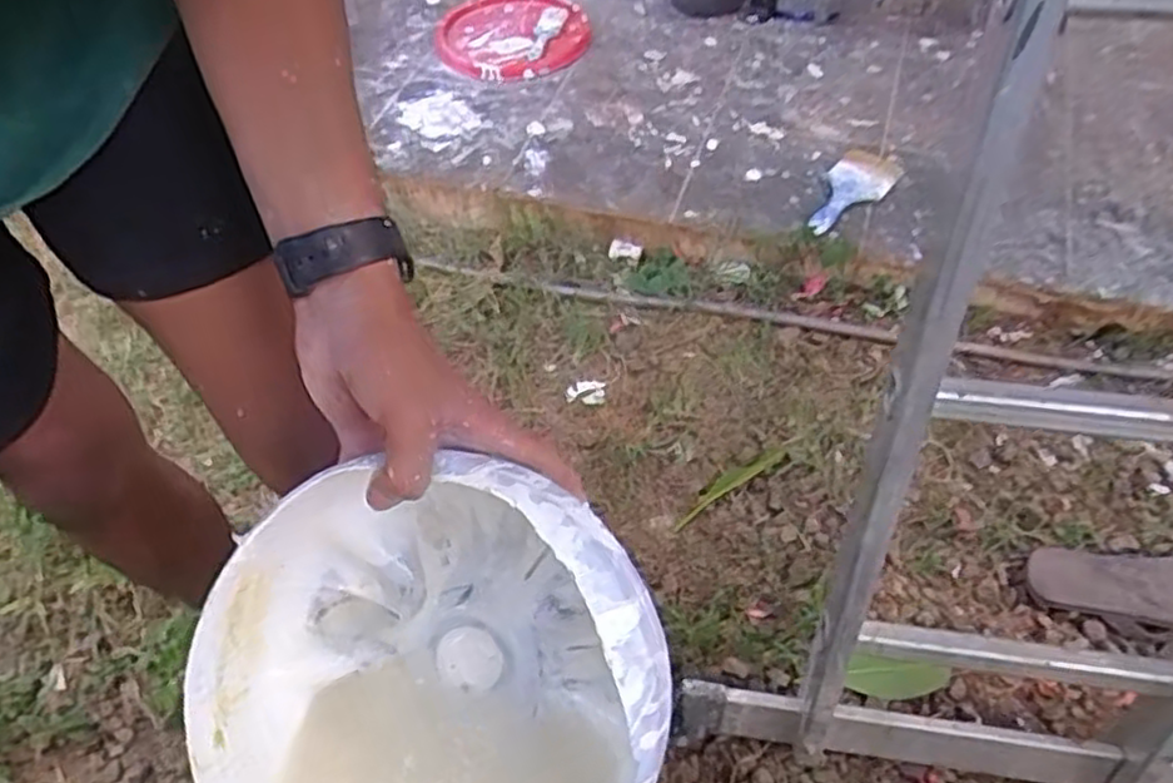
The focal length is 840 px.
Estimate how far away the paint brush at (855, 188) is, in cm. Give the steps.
Opposite edges: (812, 233), (893, 159)
Physical size across the view: about 17.8 cm
Size in the image = sqrt((893 - 812)^2 + (233 - 159)^2) = 110 px
Distance from the camera = focal length * physical size / size in the image = 840 * 17.8 / 110 = 135.9 cm
